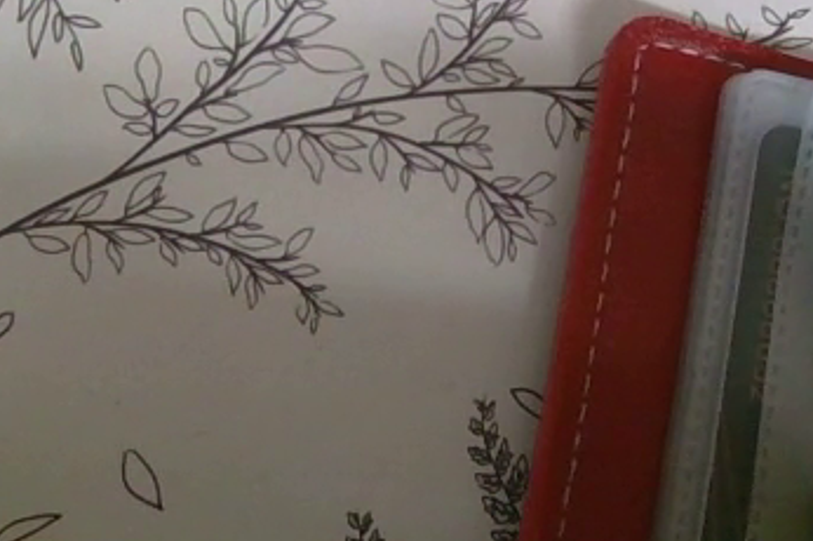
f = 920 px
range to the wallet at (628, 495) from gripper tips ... 1.0 inches
